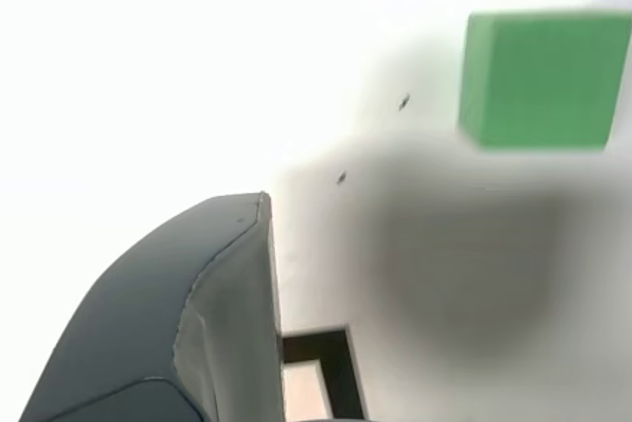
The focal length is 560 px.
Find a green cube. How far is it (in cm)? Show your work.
Position in the image: (543, 71)
Opposite edges: (462, 79), (621, 79)
Size in the image = 621 - 462 = 159 px
True size: about 4.9 cm
Distance = focal length * true size / size in the image = 560 * 4.9 / 159 = 17.3 cm
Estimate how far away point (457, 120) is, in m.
0.22
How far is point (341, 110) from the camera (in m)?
0.22
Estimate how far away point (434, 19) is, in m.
0.20
